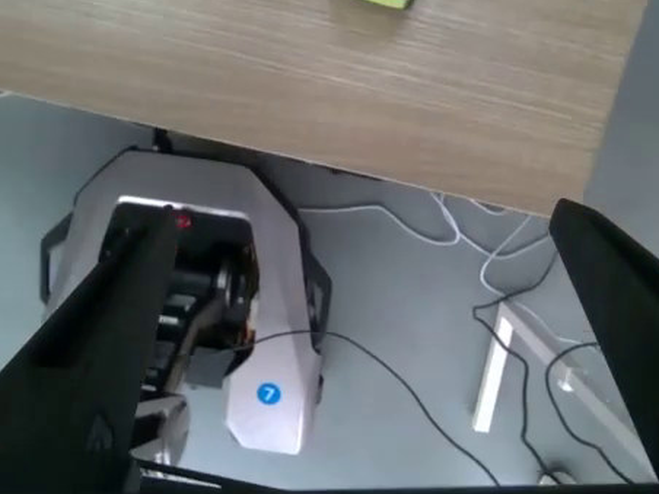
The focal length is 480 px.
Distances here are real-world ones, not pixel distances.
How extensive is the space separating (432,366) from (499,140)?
887mm

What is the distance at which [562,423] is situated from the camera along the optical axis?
1.175m

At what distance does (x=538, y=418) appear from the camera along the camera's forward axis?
1.181m

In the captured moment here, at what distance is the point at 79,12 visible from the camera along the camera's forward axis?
0.348 metres

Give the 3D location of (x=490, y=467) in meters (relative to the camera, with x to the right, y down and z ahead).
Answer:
(0.407, 0.556, 1.206)

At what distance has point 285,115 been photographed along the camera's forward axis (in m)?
0.361

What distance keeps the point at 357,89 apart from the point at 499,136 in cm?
11.5

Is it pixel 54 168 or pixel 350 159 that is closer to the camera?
pixel 350 159

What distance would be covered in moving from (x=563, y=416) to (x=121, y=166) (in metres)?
1.161

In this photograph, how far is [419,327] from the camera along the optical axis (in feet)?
3.763

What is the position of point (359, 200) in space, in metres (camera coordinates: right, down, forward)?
(0.068, -0.108, 1.095)

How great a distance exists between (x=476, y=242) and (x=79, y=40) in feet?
3.047

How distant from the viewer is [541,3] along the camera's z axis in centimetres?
34.7

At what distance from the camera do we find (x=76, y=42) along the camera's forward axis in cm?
35.2

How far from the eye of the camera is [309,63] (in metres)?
0.353

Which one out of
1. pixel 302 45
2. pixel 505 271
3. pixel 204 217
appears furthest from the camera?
pixel 505 271

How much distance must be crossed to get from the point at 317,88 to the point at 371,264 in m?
0.788

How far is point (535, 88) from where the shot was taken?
1.182 ft

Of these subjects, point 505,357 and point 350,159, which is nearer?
point 350,159

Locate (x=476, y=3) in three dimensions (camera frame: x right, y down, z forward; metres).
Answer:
(0.107, -0.178, 0.346)

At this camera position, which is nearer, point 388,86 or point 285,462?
point 388,86

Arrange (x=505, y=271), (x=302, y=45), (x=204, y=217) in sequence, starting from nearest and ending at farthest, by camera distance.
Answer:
(x=302, y=45) < (x=204, y=217) < (x=505, y=271)

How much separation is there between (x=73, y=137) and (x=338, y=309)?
722mm
